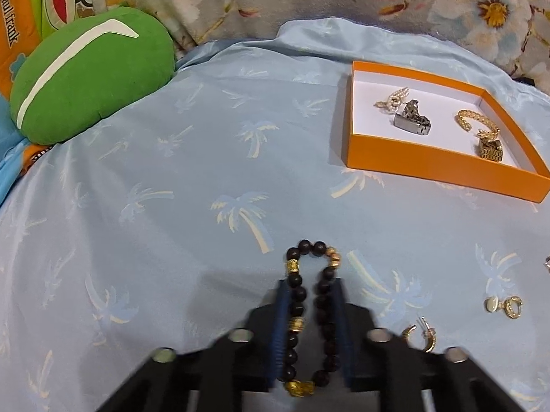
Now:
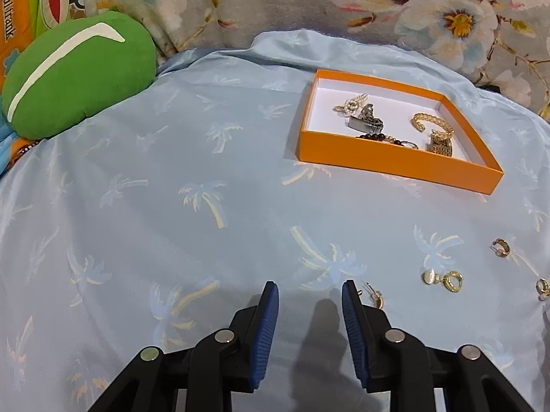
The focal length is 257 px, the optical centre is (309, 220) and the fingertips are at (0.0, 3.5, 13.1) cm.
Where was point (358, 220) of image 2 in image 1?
[419, 240]
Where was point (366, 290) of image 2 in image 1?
[420, 326]
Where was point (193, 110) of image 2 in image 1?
[220, 107]
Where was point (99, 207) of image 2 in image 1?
[119, 224]
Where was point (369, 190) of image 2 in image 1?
[425, 202]
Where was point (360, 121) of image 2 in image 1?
[406, 119]
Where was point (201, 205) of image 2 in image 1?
[239, 224]
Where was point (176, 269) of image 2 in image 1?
[214, 301]
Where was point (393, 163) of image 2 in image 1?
[446, 170]
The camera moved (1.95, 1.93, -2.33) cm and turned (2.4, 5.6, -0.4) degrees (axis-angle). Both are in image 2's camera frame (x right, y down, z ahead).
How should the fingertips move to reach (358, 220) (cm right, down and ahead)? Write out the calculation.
Match in image 1: (419, 240)
Lens distortion: too large to triangulate
Depth ≈ 18.1 cm
Right of the camera = (x - centre x) · depth / focal length = (358 - 309) · 18.1 / 257 = 3.5 cm
Down from the camera = (y - centre y) · depth / focal length = (220 - 220) · 18.1 / 257 = 0.0 cm
Offset = (right, down, depth) - fingertips = (3.5, 0.0, 18.1) - (0.0, 3.5, 13.1) = (3.5, -3.5, 5.0) cm
Would closing now pinch that exact spot? no
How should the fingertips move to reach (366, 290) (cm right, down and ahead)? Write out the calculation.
Match in image 1: (420, 326)
Lens distortion: too large to triangulate
Depth ≈ 14.4 cm
Right of the camera ≈ 3.3 cm
Down from the camera ≈ 4.1 cm
Offset = (right, down, depth) - fingertips = (3.3, 4.1, 14.4) - (0.0, 3.5, 13.1) = (3.3, 0.6, 1.3) cm
Would closing now pinch that exact spot? maybe
